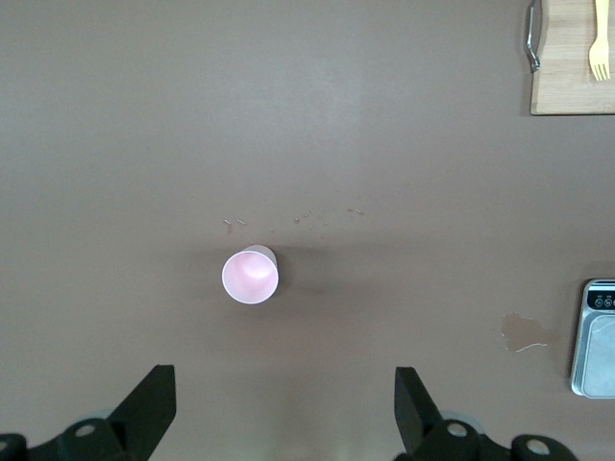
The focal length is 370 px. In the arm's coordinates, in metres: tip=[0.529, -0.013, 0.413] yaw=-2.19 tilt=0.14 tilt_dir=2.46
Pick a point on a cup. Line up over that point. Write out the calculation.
Cup: pixel (251, 279)
Spot straight below the gripper: (305, 214)
Gap right in the picture ≈ -0.085 m
Gap up in the picture ≈ -0.096 m
Picture right, in the arm's axes = (cos(yaw), sin(yaw)) = (cos(-2.19), sin(-2.19)) = (-0.580, -0.814)
Picture up, in the arm's axes = (-sin(yaw), cos(yaw)) = (0.814, -0.580)
Move = gap right · picture right + gap up · picture up = -0.085 · (-0.580, -0.814) + (-0.096) · (0.814, -0.580) = (-0.029, 0.125) m
Target = tip + move = (0.529, -0.013) + (-0.029, 0.125) = (0.500, 0.112) m
Distance to move = √((-0.029)² + 0.125²) = 0.128 m
Lined up before the move (within 0.02 m)? 0.128 ≥ 0.02, so no
